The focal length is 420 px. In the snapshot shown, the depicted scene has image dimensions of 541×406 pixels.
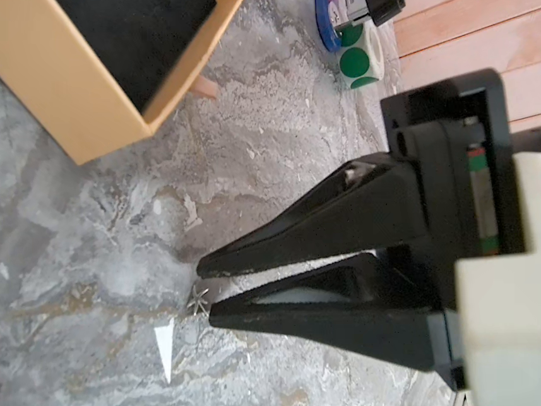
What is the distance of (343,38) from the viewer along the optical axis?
1.173 ft

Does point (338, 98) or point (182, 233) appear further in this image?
point (338, 98)

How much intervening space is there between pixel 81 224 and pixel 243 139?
105 millimetres

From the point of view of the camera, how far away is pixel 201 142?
18.1 cm

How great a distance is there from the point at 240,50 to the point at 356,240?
0.130 meters

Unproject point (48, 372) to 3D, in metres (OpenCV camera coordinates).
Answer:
(-0.058, 0.041, 0.107)

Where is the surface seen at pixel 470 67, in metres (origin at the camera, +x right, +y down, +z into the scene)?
(0.296, -0.190, 0.661)

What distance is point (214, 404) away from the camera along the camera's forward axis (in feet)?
0.532

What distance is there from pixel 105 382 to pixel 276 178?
14.0 cm

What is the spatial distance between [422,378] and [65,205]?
431 millimetres

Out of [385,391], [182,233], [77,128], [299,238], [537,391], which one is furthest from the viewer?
[385,391]

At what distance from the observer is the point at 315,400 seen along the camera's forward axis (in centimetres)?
23.6

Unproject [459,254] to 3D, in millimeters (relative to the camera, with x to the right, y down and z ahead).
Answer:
(53, 14, 124)

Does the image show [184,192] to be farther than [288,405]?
No

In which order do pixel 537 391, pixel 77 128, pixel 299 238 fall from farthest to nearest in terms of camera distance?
1. pixel 299 238
2. pixel 77 128
3. pixel 537 391

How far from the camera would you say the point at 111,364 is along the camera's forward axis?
12.4cm

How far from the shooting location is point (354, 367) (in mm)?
294

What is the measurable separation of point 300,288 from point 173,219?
0.174 feet

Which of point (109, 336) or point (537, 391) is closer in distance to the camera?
point (537, 391)

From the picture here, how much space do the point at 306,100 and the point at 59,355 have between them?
8.85 inches

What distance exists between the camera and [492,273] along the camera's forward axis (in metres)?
0.078

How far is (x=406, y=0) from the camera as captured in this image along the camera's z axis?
694 millimetres

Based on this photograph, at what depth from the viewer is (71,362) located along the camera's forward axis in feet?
0.370
